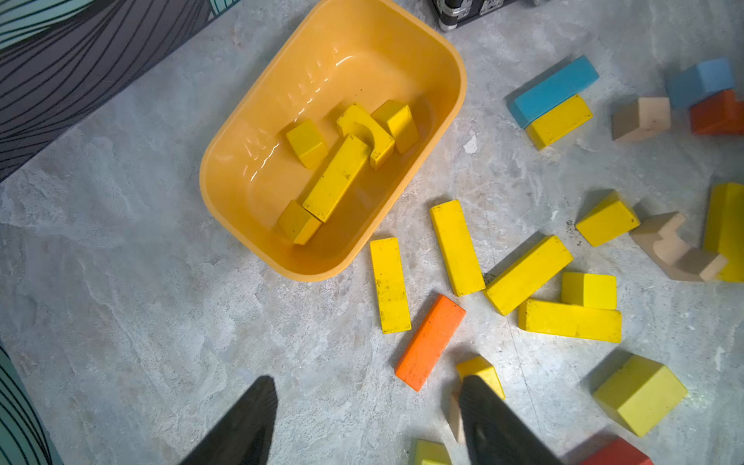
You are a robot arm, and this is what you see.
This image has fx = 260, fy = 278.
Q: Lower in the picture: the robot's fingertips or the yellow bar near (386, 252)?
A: the robot's fingertips
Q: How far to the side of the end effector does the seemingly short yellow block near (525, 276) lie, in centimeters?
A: right by 15.9 centimeters
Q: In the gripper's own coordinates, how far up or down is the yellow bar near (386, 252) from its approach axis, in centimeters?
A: down by 4.8 centimeters
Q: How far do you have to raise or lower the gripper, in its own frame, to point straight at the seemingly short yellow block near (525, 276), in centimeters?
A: down by 6.5 centimeters
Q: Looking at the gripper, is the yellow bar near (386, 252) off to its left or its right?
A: right
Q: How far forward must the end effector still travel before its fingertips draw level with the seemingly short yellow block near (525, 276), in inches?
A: 6.1 inches
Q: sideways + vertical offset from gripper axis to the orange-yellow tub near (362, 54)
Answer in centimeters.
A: left by 0.5 centimeters, up by 12.7 centimeters
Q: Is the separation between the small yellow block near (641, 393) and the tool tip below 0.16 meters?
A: nope
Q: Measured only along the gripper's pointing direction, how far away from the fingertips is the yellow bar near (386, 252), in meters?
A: 0.170 meters
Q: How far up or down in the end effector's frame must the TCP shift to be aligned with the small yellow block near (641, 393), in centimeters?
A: down by 13.4 centimeters
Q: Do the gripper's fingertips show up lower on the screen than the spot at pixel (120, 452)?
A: nope
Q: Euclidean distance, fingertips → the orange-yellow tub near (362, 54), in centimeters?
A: 32.1 centimeters
